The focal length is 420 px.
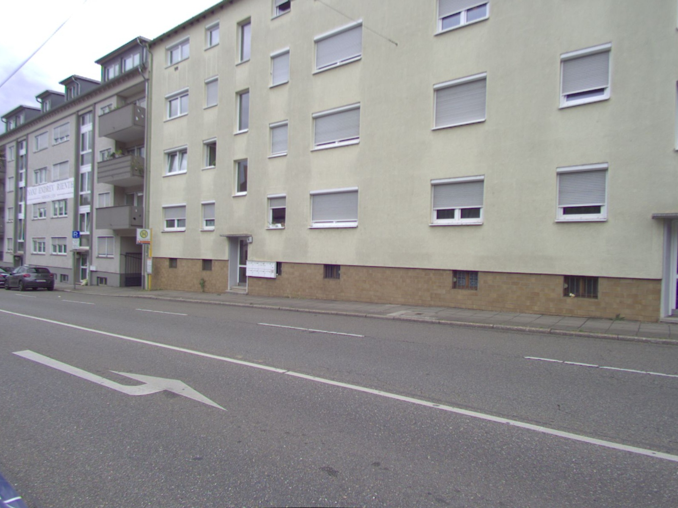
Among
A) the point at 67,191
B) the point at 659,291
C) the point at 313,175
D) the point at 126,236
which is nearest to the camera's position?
the point at 659,291

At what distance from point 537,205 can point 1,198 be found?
45390 millimetres

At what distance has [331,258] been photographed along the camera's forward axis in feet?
51.1

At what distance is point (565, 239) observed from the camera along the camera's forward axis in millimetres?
11227

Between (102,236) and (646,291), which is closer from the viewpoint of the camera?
(646,291)

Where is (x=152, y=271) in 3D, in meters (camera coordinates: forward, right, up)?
(22.67, -10.27, -0.97)

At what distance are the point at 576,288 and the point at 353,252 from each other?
267 inches

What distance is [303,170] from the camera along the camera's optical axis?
16.4 metres

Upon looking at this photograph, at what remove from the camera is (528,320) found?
10.5 metres

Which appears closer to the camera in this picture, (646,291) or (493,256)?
(646,291)

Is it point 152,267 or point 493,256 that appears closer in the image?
point 493,256

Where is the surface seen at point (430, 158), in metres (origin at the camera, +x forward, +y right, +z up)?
(13.40, 2.84, 2.92)

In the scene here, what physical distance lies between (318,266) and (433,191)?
5054 millimetres

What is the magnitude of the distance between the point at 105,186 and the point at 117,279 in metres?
6.01

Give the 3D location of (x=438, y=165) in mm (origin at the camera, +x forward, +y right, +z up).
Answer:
(13200, 3057, 2652)

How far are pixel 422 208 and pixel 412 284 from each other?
7.76 ft

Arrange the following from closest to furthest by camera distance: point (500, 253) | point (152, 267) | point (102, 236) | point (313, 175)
1. point (500, 253)
2. point (313, 175)
3. point (152, 267)
4. point (102, 236)

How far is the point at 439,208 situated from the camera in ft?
43.7

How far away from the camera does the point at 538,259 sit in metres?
11.6

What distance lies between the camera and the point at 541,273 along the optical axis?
37.9 feet

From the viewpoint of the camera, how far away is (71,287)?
2813 centimetres

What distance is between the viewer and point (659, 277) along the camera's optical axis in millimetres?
10140

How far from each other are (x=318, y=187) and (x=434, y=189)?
4.54 meters
